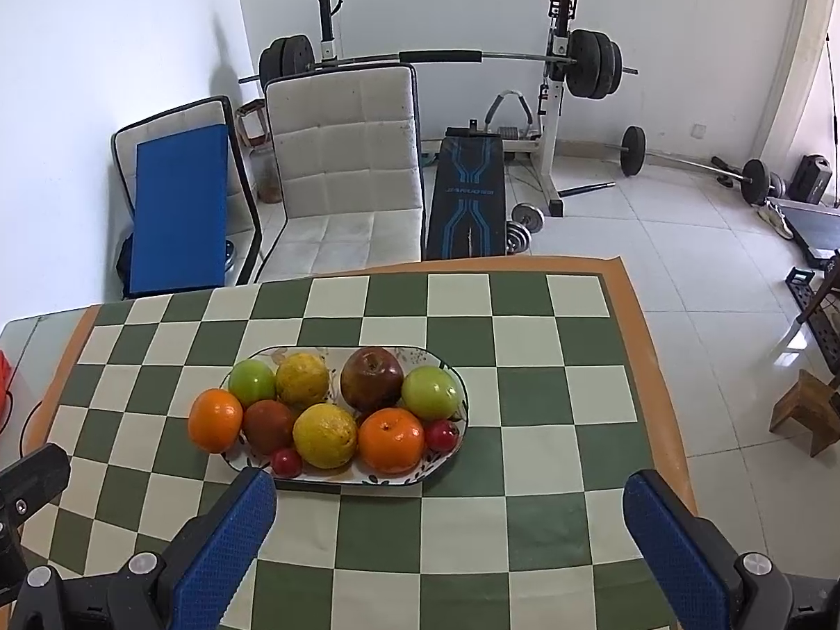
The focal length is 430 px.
Imagine someone sliding the red apple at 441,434 over to the brown fruit at 267,421. Right or left, in the image?
left
Is the width of the large orange at 390,437 smaller than 27 mm? (yes/no)
no
Using the wrist camera's axes, express the position of the brown fruit at 267,421 relative to the large orange at 390,437 as left/right, up/down and forward/back distances.
left: 118 mm, up: 9 mm, forward: 4 mm
